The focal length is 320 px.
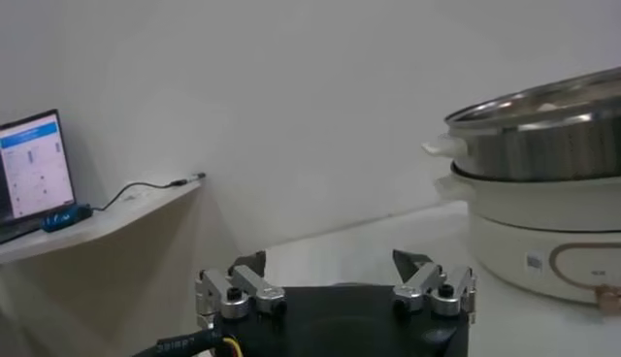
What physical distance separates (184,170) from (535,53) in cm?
83.0

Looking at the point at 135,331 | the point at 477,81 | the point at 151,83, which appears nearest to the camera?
the point at 477,81

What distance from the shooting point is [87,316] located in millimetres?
913

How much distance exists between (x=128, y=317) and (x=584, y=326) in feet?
3.34

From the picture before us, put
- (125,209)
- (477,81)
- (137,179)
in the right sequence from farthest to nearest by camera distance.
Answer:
(137,179) > (477,81) > (125,209)

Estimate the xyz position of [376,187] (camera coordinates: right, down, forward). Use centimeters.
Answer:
(14.9, 1.5, 75.2)

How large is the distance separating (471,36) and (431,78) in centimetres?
11.3

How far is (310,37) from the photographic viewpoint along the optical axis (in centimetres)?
69.6

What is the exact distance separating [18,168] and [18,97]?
0.18 metres

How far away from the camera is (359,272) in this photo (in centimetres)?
54.9

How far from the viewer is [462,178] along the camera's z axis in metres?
0.42

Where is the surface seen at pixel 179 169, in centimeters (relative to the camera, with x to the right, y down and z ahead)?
(-33.6, -3.0, 79.3)

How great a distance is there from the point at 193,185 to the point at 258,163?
0.16 meters

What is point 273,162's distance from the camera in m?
0.76

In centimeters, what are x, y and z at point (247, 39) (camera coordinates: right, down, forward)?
(-14.7, -31.8, 71.0)

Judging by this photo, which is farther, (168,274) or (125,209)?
(168,274)

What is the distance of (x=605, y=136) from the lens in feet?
0.92

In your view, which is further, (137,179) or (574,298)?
(137,179)

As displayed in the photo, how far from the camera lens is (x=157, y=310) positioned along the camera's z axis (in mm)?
884

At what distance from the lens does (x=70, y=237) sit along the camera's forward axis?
482mm

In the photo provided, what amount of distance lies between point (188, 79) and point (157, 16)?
15.3 cm

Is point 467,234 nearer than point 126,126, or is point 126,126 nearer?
point 467,234

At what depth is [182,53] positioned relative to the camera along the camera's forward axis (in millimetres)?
733
